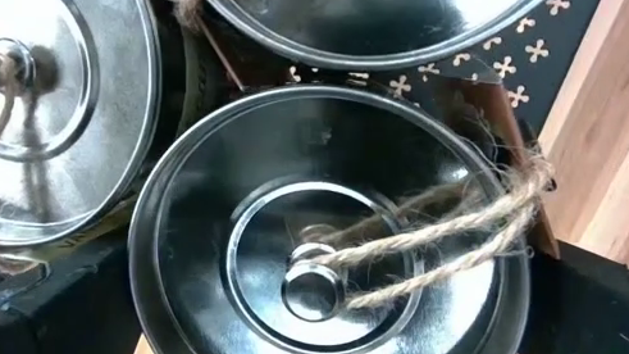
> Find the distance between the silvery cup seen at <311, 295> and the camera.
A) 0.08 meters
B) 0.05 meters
A)
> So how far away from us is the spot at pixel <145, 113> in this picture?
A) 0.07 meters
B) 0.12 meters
A)
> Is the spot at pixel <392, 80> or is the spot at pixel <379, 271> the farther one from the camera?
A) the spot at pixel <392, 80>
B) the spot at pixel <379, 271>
A)
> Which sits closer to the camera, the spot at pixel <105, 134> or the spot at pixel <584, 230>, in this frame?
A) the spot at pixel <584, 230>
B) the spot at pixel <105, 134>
B)
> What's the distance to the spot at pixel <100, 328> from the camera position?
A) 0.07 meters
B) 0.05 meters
A)
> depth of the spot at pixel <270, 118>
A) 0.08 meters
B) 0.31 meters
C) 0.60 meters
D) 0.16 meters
A)
